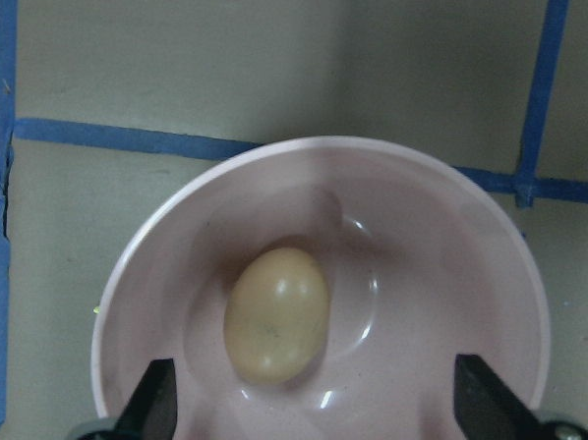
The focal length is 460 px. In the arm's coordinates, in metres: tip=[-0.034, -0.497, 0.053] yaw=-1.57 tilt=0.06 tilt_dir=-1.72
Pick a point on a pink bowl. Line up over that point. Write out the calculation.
Pink bowl: at (434, 278)
Spot straight below the gripper: (306, 351)
Error right in the image ≈ 0.055 m
Error up in the image ≈ 0.024 m
Image right, in the arm's axes = (cos(yaw), sin(yaw)) = (cos(-1.57), sin(-1.57)) = (0.001, -1.000)
Image up, in the arm's axes = (-sin(yaw), cos(yaw)) = (1.000, 0.001)
Move = error right × image right + error up × image up = 0.055 × (0.001, -1.000) + 0.024 × (1.000, 0.001) = (0.024, -0.055) m
New position = tip + move = (-0.034, -0.497) + (0.024, -0.055) = (-0.010, -0.552) m
Length of the move = √(0.024² + (-0.055)²) = 0.060 m
Lined up already (within 0.02 m)? 0.060 ≥ 0.02, so no
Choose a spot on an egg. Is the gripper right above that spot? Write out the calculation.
Egg: at (278, 302)
Spot straight below the gripper: (306, 351)
Error right in the image ≈ -0.010 m
Error up in the image ≈ 0.019 m
Image right, in the arm's axes = (cos(yaw), sin(yaw)) = (cos(-1.57), sin(-1.57)) = (0.001, -1.000)
Image up, in the arm's axes = (-sin(yaw), cos(yaw)) = (1.000, 0.001)
Move = error right × image right + error up × image up = -0.010 × (0.001, -1.000) + 0.019 × (1.000, 0.001) = (0.019, 0.010) m
New position = tip + move = (-0.034, -0.497) + (0.019, 0.010) = (-0.015, -0.487) m
Length of the move = √(0.019² + 0.010²) = 0.021 m
Lined up (within 0.02 m)? 0.021 ≥ 0.02, so no
